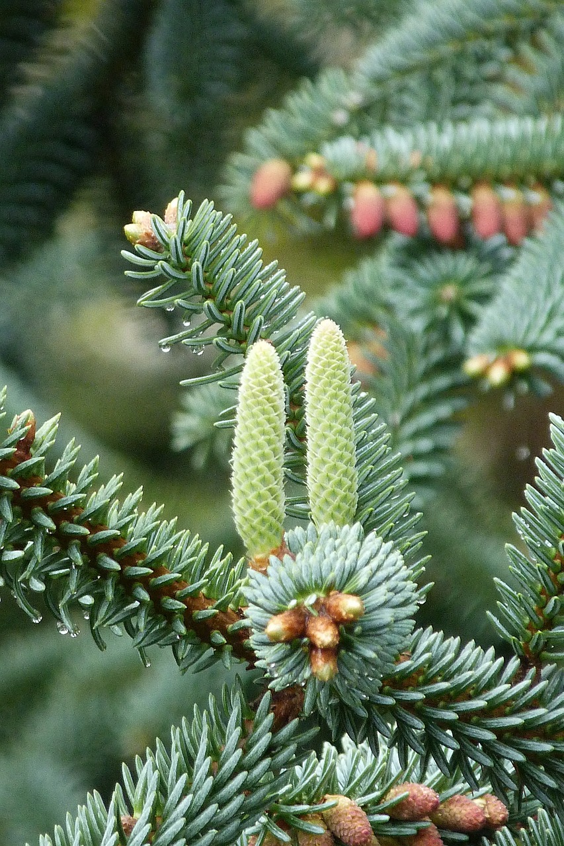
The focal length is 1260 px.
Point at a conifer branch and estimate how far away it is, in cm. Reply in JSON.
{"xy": [246, 317], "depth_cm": 28.0}
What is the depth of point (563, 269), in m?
0.41
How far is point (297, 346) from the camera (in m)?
0.29
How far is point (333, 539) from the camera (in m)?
0.24
